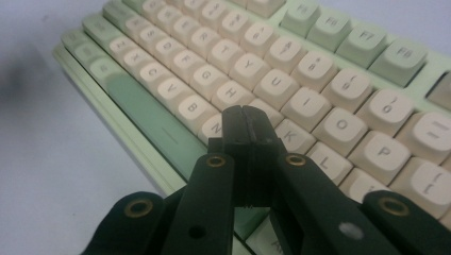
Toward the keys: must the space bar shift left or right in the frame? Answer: right
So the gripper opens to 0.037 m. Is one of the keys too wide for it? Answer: No.
